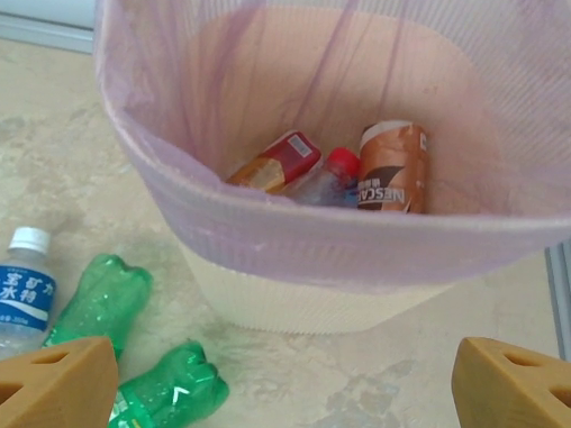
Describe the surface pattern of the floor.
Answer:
Mottled, marble-like beige
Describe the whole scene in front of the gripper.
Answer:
A pale bin lined with a thin, purplish plastic bag stands on a beige, marbled floor, with a few drink containers inside it. Beside it on the floor lie crumpled green plastic bottles and a clear bottle with a white cap. Two tan gripper fingers show at the lower corners.
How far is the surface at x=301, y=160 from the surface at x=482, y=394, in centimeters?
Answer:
36.7
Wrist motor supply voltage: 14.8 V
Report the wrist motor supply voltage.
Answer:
The wrist motor supply voltage is 14.8 V.
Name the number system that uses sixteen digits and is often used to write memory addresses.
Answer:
Hexadecimal
